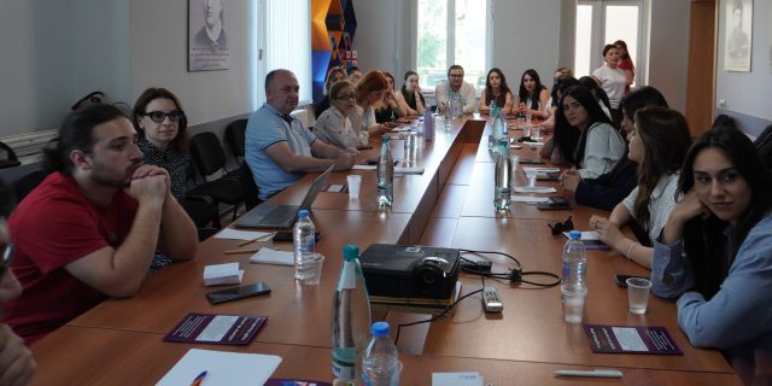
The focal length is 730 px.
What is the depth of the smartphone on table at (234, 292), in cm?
211.9
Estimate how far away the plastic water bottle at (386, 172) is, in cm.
346.3
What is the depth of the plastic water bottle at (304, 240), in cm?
237.3
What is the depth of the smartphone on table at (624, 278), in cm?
226.1
